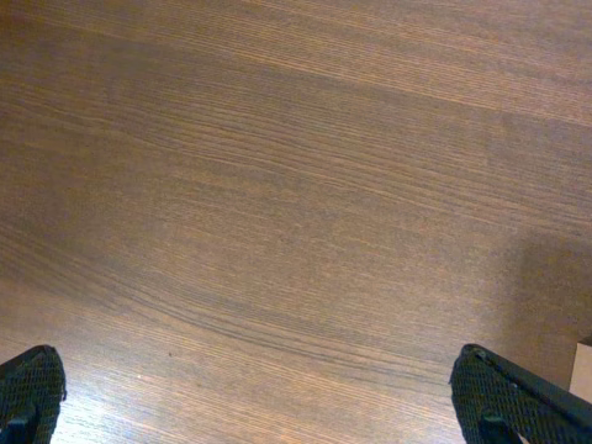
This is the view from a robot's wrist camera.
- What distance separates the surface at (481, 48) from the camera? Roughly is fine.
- Looks like 15 in.
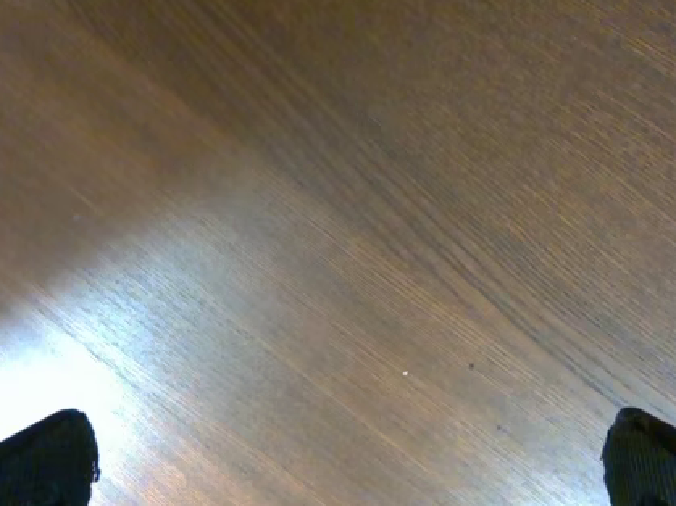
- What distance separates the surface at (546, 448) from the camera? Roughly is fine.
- Looks like 11 in.
